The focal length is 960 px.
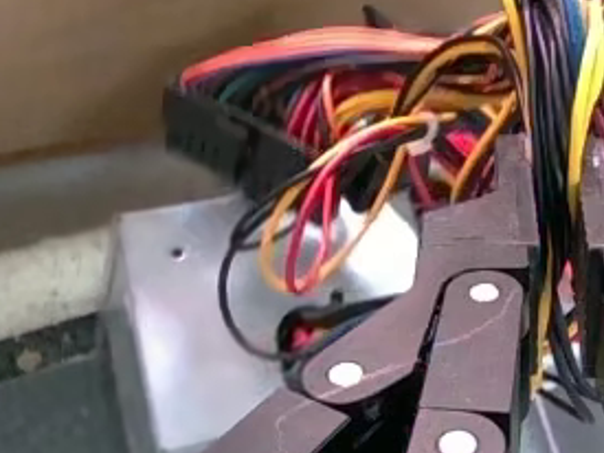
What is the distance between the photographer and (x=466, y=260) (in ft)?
0.40

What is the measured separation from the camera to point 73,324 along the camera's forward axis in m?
0.42

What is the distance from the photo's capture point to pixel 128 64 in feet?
1.09

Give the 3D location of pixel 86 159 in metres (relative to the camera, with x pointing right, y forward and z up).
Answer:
(-0.101, 0.490, 0.033)

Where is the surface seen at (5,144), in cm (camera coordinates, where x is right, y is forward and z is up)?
(-10.2, 36.2, 3.0)

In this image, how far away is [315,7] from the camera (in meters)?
0.33

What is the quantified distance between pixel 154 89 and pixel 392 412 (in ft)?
0.88

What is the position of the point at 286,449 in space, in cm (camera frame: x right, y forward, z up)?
(-0.1, 9.4, -2.1)

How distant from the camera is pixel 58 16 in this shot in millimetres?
293

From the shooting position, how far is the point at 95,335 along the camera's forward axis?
0.42m

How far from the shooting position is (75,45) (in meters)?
0.31

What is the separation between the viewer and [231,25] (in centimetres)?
32.6

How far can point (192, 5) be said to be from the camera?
0.31 metres
